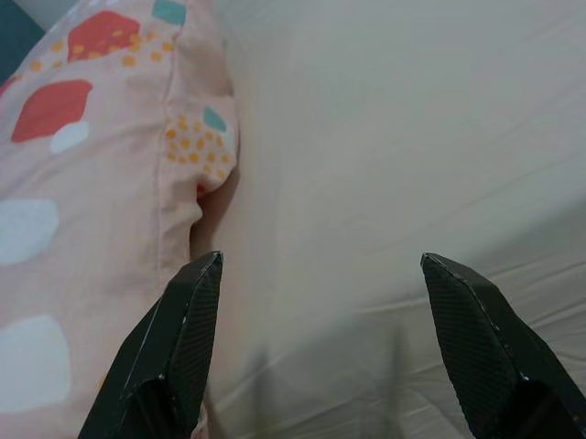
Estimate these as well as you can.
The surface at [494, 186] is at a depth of 19.4 cm.
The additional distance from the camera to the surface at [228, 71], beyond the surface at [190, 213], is 14.5 cm.
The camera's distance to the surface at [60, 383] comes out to 15.0 cm.
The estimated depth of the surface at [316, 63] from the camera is 33.4 cm.
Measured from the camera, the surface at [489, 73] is 23.8 cm away.
